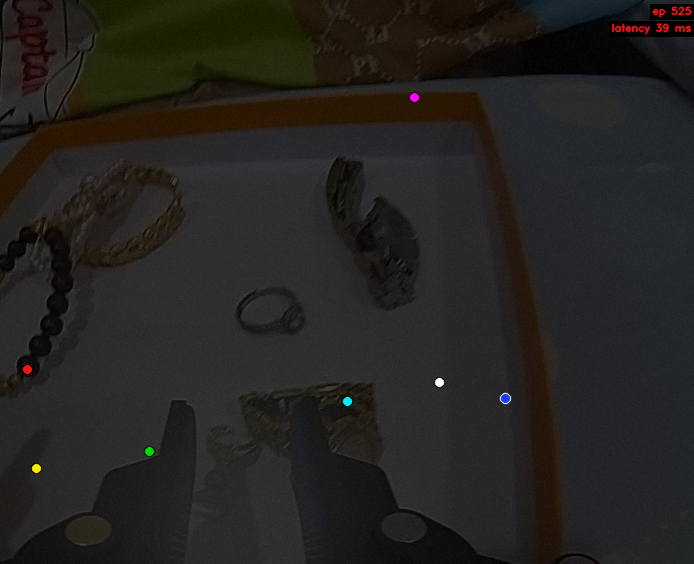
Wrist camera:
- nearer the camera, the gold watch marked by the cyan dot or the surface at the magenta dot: gold watch marked by the cyan dot
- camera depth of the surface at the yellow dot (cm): 15.1
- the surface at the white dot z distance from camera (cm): 16.6
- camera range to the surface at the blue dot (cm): 15.9
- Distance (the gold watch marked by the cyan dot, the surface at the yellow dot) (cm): 9.6
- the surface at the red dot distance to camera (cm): 16.8
